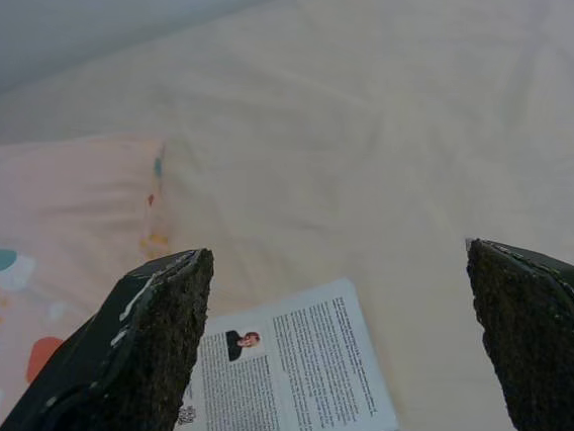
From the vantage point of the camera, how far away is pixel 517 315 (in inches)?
3.19

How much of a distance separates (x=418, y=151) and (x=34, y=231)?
41.4cm

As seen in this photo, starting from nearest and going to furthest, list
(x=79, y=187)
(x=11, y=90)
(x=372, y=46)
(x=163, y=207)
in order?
1. (x=79, y=187)
2. (x=163, y=207)
3. (x=372, y=46)
4. (x=11, y=90)

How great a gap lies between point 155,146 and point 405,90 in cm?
35.1

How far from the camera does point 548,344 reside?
7.0 cm

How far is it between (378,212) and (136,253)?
0.849ft

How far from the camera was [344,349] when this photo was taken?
377 millimetres

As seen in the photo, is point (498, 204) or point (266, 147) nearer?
point (498, 204)

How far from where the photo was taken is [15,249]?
338 millimetres

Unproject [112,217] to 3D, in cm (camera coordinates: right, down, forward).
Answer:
(-17.3, 0.2, 41.6)

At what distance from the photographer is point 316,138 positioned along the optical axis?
0.55m

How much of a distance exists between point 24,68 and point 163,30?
28.2 cm

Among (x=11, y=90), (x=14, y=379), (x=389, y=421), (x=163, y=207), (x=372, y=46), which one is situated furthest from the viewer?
(x=11, y=90)

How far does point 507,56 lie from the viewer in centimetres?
56.9

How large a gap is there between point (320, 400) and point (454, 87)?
0.44m

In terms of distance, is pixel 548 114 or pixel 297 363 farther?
pixel 548 114

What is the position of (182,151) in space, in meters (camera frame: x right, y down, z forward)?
(-0.147, -0.090, 0.589)

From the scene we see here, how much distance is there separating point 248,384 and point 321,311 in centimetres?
9.6

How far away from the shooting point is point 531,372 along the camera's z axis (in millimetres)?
75

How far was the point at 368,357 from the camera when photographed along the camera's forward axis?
1.212 feet

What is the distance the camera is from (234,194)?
0.52 m

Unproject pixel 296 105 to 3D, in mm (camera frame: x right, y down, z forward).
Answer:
(14, -157, 598)

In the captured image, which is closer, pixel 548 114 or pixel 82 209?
pixel 82 209
